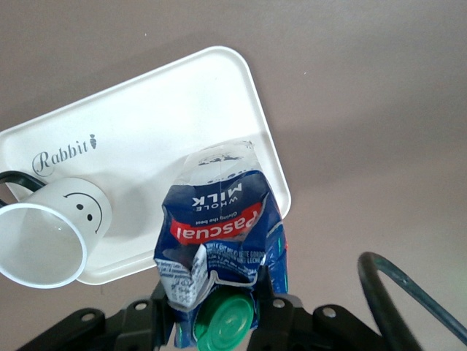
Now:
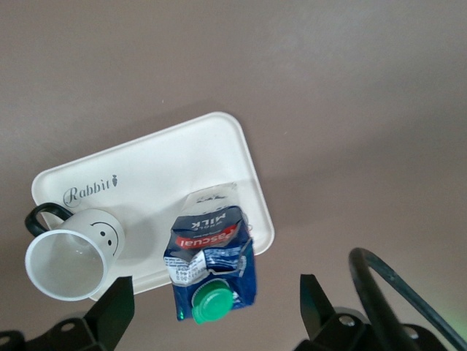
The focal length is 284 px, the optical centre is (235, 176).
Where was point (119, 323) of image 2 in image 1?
on the gripper
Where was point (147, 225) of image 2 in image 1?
[137, 195]
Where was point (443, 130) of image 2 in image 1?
out of view
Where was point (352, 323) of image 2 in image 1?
on the gripper
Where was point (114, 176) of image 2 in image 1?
[91, 136]
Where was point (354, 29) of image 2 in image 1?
out of view
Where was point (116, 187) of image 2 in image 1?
[96, 150]
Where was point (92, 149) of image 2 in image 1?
[60, 102]
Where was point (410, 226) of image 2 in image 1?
[451, 185]
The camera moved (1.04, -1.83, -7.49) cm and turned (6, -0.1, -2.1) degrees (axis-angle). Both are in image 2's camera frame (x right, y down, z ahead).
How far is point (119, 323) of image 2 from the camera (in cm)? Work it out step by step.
Match in image 1: it moves with the camera, so can't triangulate
Estimated depth ≈ 13.0 cm
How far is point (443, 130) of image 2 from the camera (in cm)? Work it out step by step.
Match in image 1: out of view, so can't triangulate
Estimated depth ≈ 40.9 cm
